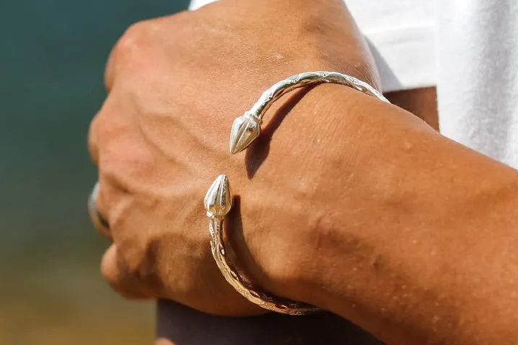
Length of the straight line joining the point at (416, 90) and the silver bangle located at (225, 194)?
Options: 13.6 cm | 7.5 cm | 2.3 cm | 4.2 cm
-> 7.5 cm
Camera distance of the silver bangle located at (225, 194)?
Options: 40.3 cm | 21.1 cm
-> 40.3 cm
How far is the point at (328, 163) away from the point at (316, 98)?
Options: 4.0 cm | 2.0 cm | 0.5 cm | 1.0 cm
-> 2.0 cm
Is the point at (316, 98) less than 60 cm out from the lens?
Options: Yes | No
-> Yes
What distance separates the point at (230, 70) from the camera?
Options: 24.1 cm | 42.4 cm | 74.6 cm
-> 42.4 cm
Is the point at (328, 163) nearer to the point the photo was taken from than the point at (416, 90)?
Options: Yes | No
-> Yes
